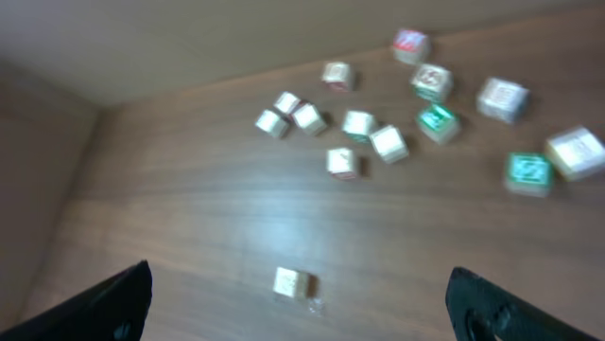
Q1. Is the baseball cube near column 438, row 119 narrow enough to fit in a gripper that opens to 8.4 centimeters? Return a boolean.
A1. True

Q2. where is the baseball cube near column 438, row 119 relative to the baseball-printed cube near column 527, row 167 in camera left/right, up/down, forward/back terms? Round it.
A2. Left by 6 centimeters, up by 6 centimeters, forward by 6 centimeters.

